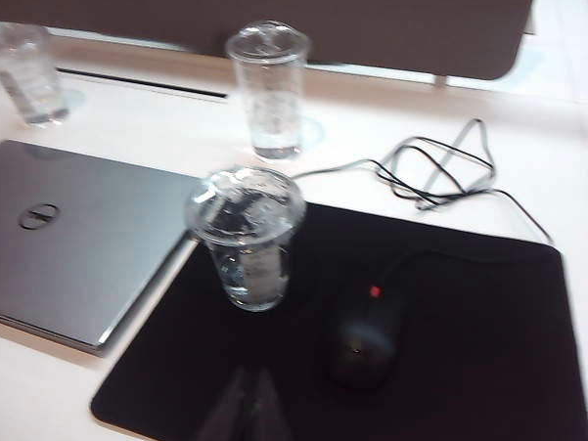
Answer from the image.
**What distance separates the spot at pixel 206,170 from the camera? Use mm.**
574 mm

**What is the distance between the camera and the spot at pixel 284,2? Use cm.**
70.5 cm

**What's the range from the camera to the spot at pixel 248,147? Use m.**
0.610 m

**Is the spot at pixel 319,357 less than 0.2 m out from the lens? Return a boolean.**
false

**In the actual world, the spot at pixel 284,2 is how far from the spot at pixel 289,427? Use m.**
0.623 m

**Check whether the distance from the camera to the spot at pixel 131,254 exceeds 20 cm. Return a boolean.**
true

